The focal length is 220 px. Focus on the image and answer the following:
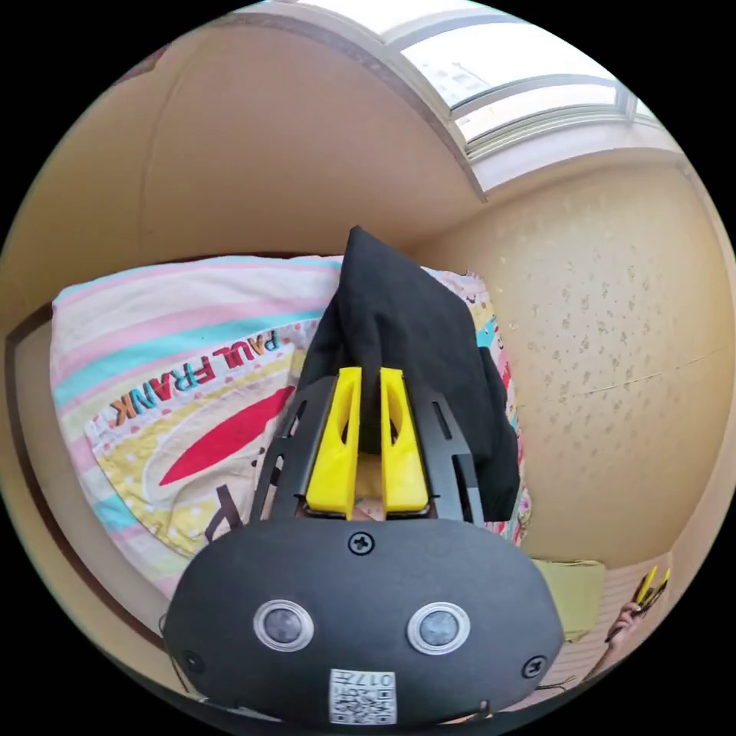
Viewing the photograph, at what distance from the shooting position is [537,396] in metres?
1.187

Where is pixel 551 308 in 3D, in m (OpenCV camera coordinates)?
(1.067, -0.397, 0.979)

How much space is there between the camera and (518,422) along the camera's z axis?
1.309m

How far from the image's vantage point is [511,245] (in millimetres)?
1015

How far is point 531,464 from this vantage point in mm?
1300

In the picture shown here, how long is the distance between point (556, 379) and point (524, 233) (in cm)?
92.3

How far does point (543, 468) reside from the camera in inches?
48.99

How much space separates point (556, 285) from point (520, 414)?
34.64 inches

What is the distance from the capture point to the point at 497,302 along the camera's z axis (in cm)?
120.8

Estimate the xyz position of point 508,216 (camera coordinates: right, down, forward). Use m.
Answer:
(0.842, -0.974, 0.948)

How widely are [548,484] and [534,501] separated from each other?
0.729 ft

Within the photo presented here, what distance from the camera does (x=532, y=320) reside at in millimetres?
1087

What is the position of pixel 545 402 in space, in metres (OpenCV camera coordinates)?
(1.152, 0.180, 1.151)

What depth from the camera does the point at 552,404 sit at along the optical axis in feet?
3.677

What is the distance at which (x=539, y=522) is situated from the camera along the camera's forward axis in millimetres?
1301
